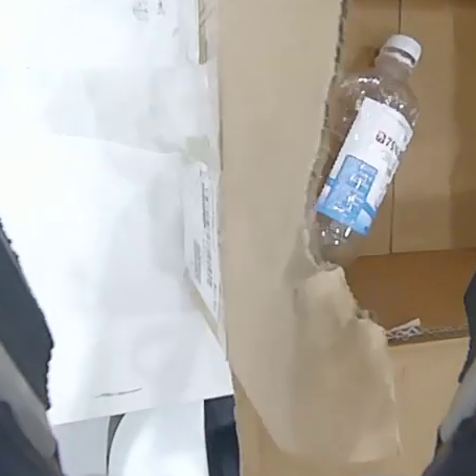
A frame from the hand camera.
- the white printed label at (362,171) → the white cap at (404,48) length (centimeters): 10
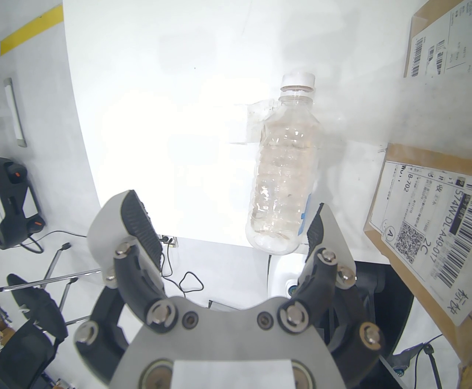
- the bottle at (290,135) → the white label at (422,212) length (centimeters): 12
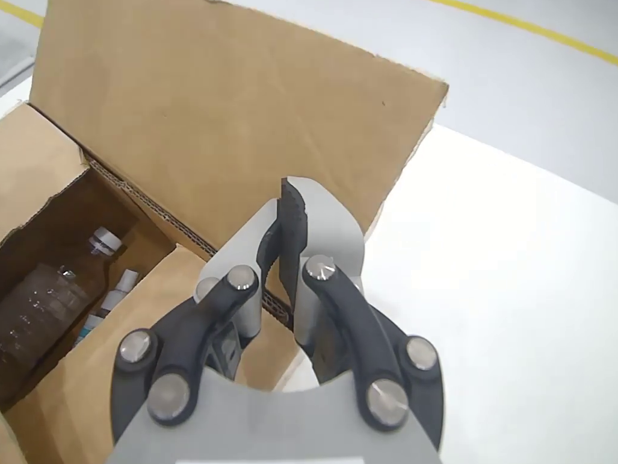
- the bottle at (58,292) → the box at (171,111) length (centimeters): 24
